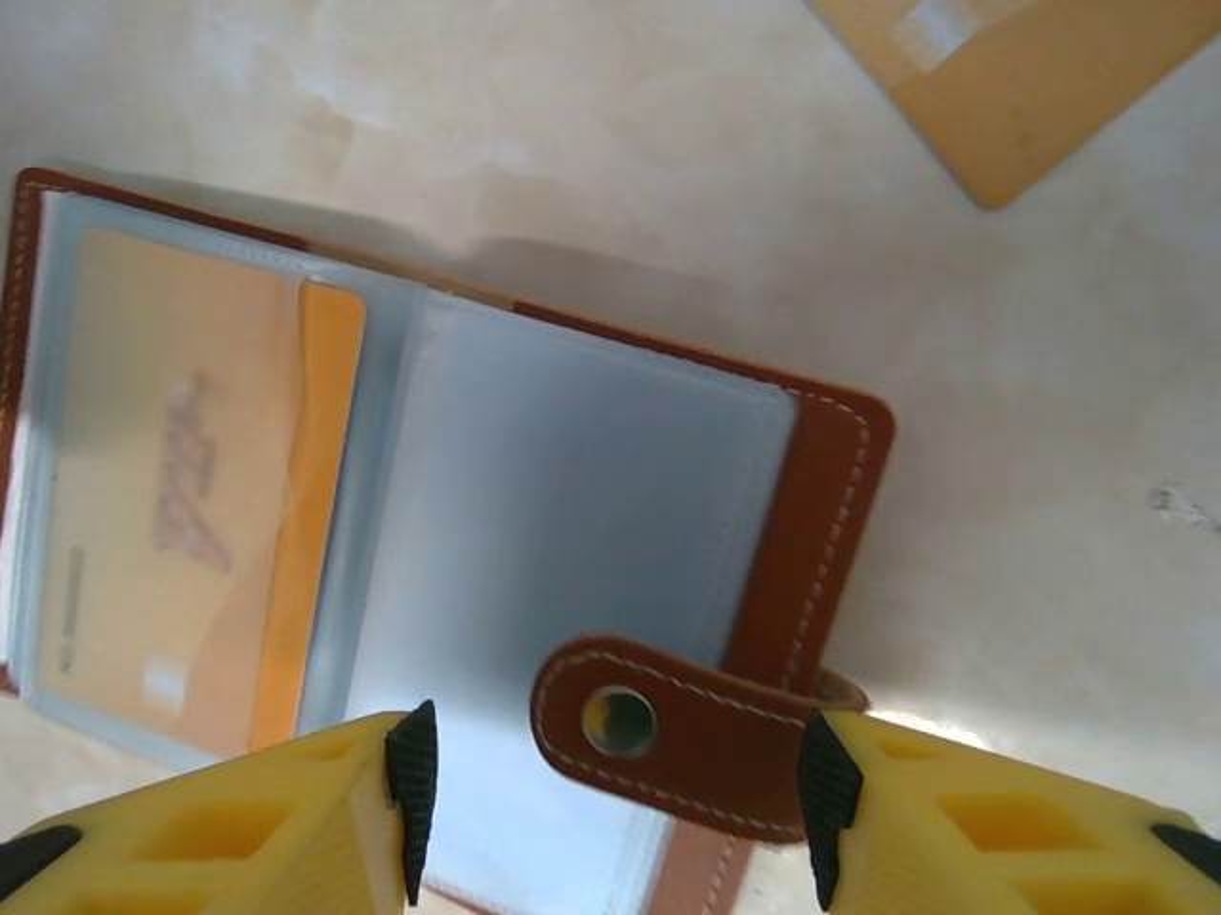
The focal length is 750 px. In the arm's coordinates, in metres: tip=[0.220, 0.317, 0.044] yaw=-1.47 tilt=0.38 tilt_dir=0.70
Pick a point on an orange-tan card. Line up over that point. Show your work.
Orange-tan card: pixel (210, 380)
Spot straight below the gripper: (621, 736)
Gap right in the image ≈ -0.073 m
Gap up in the image ≈ 0.045 m
Image right, in the arm's axes = (cos(yaw), sin(yaw)) = (cos(-1.47), sin(-1.47)) = (0.101, -0.995)
Image up, in the arm's axes = (-sin(yaw), cos(yaw)) = (0.995, 0.101)
Move = gap right × image right + gap up × image up = -0.073 × (0.101, -0.995) + 0.045 × (0.995, 0.101) = (0.037, 0.077) m
Target = tip + move = (0.220, 0.317) + (0.037, 0.077) = (0.257, 0.394) m
Distance to move = √(0.037² + 0.077²) = 0.085 m
Already lined up (within 0.02 m)? 0.085 ≥ 0.02, so no
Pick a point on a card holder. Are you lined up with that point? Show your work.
Card holder: pixel (558, 477)
Spot straight below the gripper: (621, 736)
Gap right in the image ≈ -0.013 m
Gap up in the image ≈ 0.030 m
Image right, in the arm's axes = (cos(yaw), sin(yaw)) = (cos(-1.47), sin(-1.47)) = (0.101, -0.995)
Image up, in the arm's axes = (-sin(yaw), cos(yaw)) = (0.995, 0.101)
Move = gap right × image right + gap up × image up = -0.013 × (0.101, -0.995) + 0.030 × (0.995, 0.101) = (0.029, 0.016) m
Target = tip + move = (0.220, 0.317) + (0.029, 0.016) = (0.249, 0.333) m
Distance to move = √(0.029² + 0.016²) = 0.033 m
Lined up (within 0.02 m)? 0.033 ≥ 0.02, so no
